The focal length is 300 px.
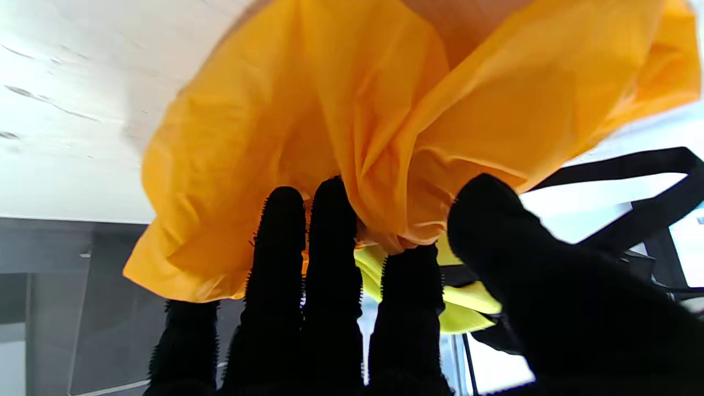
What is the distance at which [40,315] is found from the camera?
367 mm

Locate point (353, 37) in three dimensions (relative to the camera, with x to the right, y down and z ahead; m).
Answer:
(0.004, -0.054, 0.102)

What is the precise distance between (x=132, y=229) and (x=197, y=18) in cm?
43.9

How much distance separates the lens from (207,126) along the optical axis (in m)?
0.142

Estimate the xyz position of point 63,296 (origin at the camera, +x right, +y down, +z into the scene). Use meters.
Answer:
(-0.361, 0.128, 0.385)

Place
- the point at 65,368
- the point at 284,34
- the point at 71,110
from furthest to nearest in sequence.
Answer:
the point at 65,368, the point at 71,110, the point at 284,34

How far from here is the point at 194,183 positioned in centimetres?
14.7

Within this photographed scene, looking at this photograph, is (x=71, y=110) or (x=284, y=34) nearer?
(x=284, y=34)

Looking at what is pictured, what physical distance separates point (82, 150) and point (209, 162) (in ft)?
0.461

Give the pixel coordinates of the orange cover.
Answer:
(386,121)

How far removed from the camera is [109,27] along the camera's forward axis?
0.392 ft

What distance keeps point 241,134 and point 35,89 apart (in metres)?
0.110

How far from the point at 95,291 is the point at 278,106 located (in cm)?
44.3

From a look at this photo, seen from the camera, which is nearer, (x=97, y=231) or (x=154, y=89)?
(x=154, y=89)

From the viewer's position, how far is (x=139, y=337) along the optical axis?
1.384ft

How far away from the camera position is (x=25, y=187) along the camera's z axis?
271mm

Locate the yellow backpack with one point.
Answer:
(468, 307)

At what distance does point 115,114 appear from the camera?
177 millimetres

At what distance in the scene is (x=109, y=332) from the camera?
402 mm
